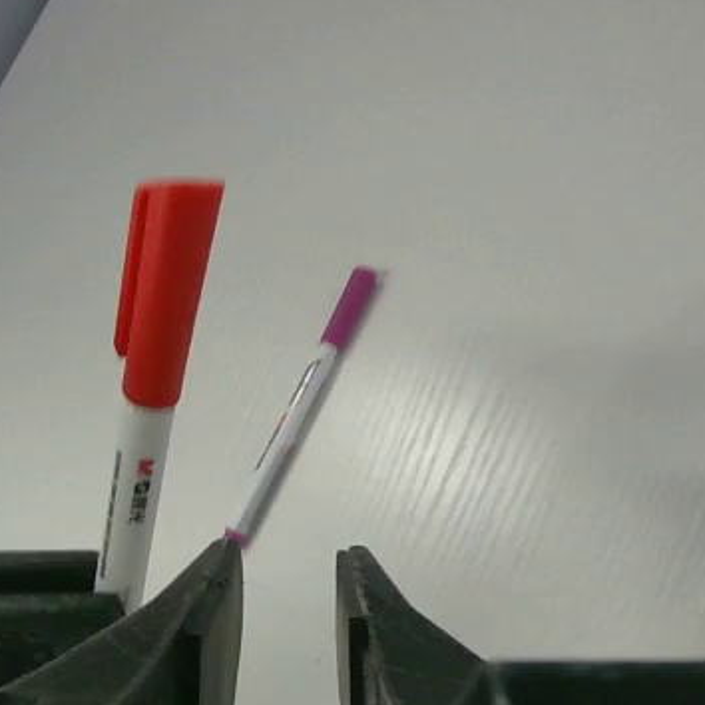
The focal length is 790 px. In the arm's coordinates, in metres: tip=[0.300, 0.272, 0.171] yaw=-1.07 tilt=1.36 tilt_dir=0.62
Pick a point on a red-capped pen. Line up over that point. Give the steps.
Red-capped pen: at (146, 433)
Where the gripper would land: (543, 681)
Error right in the picture ≈ -0.017 m
Error up in the picture ≈ 0.019 m
Picture right, in the arm's axes = (cos(yaw), sin(yaw)) = (cos(-1.07), sin(-1.07)) = (0.480, -0.877)
Picture up, in the arm's axes = (-sin(yaw), cos(yaw)) = (0.877, 0.480)
Move = error right · picture right + error up · picture up = -0.017 · (0.480, -0.877) + 0.019 · (0.877, 0.480) = (0.009, 0.024) m
Goal = tip + move = (0.300, 0.272) + (0.009, 0.024) = (0.309, 0.296) m
Length of the move = √(0.009² + 0.024²) = 0.026 m
Lined up to begin with (within 0.02 m)? 0.026 ≥ 0.02, so no
